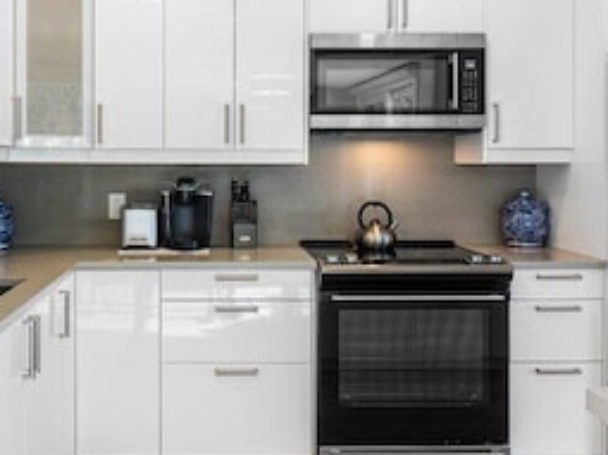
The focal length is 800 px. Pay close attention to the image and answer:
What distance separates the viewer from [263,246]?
3.75 m

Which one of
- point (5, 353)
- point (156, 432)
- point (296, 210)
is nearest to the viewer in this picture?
point (5, 353)

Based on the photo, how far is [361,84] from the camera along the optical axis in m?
3.44

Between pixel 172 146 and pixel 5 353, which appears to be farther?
pixel 172 146

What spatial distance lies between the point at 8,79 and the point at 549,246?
8.13ft

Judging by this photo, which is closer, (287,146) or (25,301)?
(25,301)

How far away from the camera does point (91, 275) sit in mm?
3119

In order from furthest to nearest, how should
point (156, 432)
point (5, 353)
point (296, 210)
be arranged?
point (296, 210), point (156, 432), point (5, 353)

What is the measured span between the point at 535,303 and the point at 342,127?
1047mm

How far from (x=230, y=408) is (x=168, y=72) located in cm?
141

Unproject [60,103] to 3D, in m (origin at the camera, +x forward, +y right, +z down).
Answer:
(3.20, -1.01, -0.51)

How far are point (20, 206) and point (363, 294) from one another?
65.6 inches

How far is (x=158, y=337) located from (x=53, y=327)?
0.54m

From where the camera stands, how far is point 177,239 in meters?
3.46

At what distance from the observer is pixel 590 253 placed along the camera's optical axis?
3.44 metres

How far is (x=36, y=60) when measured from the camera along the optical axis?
123 inches

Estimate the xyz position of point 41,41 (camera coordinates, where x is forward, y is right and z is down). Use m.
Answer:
(3.14, -1.07, -0.76)

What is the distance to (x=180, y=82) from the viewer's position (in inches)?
132

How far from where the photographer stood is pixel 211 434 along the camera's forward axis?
321 centimetres

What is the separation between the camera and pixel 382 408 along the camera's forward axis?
3209 millimetres

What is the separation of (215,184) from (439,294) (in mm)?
1197

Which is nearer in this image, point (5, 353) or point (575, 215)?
point (5, 353)

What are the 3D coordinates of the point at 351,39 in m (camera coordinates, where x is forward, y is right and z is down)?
(3.42, 0.19, -0.80)
